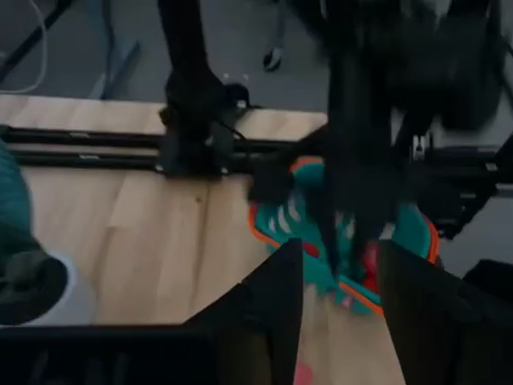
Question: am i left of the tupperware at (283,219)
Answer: no

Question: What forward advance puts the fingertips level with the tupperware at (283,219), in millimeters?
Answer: roughly 334 millimeters

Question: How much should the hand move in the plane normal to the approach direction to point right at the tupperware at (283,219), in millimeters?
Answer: left by 45 millimeters, then down by 133 millimeters

